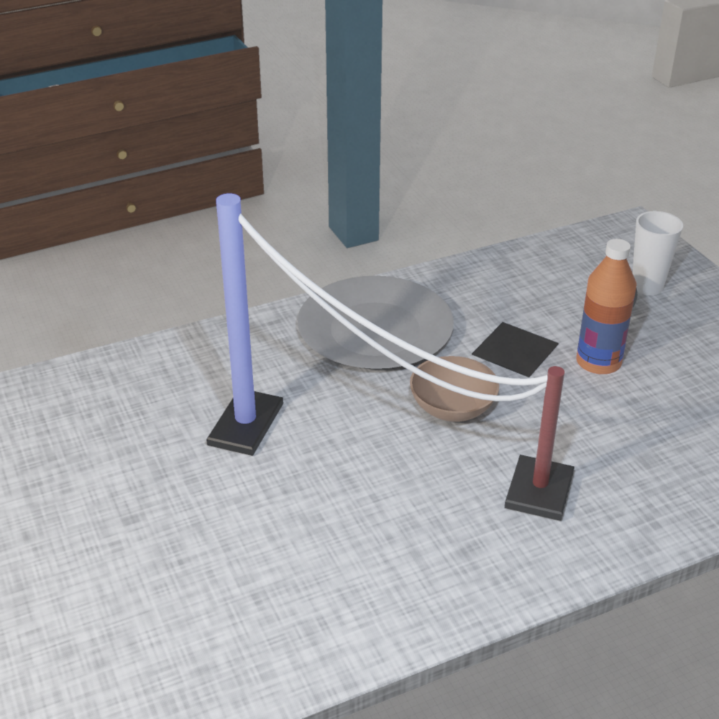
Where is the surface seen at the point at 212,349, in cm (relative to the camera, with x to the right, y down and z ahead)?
(-20.8, -1.5, 160.8)

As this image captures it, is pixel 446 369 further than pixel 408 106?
No

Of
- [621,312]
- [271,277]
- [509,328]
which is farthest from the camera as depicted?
[271,277]

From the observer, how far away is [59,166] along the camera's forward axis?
3.196m

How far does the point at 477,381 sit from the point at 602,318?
0.186 m

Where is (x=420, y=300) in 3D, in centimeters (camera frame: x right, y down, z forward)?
(9.0, -8.8, 168.1)

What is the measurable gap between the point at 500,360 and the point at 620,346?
0.165m

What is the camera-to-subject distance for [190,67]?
10.391 ft

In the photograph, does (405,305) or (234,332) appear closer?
(234,332)

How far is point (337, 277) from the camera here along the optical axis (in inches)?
126.20

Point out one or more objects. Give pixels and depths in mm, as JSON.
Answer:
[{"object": "plate", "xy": [385, 310], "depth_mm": 1676}, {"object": "cup", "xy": [654, 249], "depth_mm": 1657}]

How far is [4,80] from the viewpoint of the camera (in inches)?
122.99

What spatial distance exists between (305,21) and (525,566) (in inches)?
148.22

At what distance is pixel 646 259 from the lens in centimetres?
167.4

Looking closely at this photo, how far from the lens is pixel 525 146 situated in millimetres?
3821

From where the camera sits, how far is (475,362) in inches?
59.98

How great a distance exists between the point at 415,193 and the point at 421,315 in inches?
77.43

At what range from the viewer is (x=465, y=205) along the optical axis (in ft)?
11.529
